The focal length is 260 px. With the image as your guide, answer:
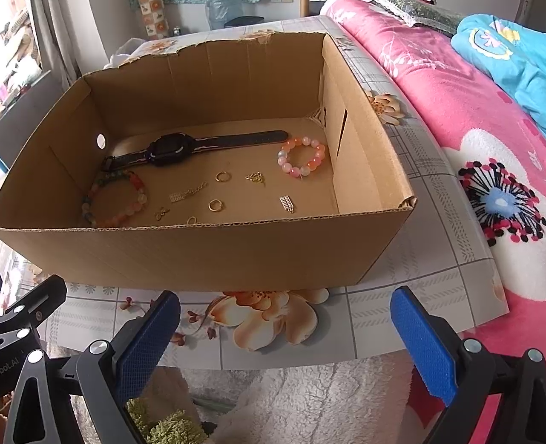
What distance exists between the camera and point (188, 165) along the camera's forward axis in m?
0.28

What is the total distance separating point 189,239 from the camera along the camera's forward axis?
11.4 centimetres

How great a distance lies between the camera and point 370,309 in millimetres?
187

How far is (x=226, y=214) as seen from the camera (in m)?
0.24

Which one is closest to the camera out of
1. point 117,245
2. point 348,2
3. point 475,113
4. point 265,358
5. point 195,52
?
point 117,245

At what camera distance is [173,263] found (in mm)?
142

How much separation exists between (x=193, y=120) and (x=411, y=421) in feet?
1.35

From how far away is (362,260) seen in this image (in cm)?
14.8

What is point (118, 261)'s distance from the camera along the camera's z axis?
0.14 metres

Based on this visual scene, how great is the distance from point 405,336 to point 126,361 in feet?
0.33

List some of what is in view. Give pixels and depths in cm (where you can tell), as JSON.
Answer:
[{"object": "pink flowered bed", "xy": [521, 202]}, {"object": "large multicoloured bead bracelet", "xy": [116, 198]}, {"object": "open cardboard box", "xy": [201, 249], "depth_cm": 12.4}, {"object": "small pink bead bracelet", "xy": [301, 157]}, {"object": "black watch", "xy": [171, 149], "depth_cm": 27.3}]

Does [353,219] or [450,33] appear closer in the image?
[353,219]

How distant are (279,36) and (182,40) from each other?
0.51 metres

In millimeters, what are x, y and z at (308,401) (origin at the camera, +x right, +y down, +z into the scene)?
(30, 161, 194)

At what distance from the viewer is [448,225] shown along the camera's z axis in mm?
200

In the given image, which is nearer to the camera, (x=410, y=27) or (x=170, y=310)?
(x=170, y=310)

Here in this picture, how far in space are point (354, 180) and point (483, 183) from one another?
0.587ft

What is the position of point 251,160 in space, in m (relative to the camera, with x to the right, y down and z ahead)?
(-0.024, -0.066, 0.276)
